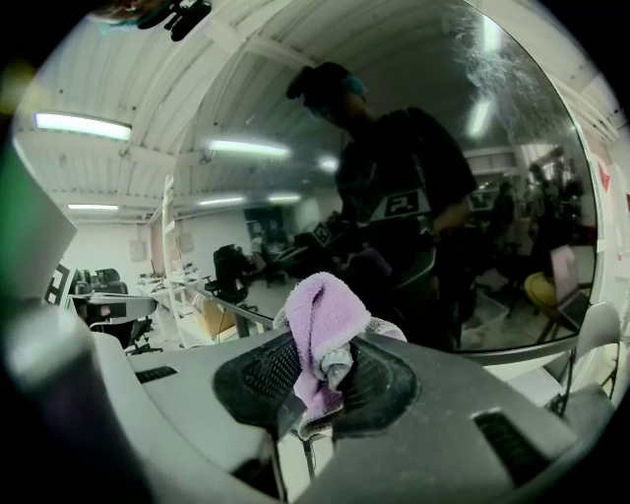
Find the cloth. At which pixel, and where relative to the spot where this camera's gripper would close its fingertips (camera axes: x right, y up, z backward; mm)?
(323, 324), offset (10, 10, 22)

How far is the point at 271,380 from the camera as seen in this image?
0.065 meters

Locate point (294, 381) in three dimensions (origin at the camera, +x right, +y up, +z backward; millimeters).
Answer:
(-17, -91, -85)

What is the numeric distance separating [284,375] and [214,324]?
109.9 centimetres

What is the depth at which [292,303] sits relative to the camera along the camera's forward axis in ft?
0.294

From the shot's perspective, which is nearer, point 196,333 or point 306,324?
point 306,324

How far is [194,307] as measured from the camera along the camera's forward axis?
0.782m

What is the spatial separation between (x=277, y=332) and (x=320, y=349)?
2.9 cm

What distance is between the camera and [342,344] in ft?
0.251

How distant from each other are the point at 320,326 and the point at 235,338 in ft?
3.468

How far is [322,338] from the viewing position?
0.267ft

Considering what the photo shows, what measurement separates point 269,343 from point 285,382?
0.115 ft

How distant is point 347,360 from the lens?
73 millimetres

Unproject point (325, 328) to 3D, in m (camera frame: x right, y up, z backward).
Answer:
(0.004, -0.045, -0.083)

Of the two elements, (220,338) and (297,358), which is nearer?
(297,358)

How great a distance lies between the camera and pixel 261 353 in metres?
0.063

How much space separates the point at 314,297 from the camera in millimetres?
91

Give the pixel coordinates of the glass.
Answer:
(443, 197)
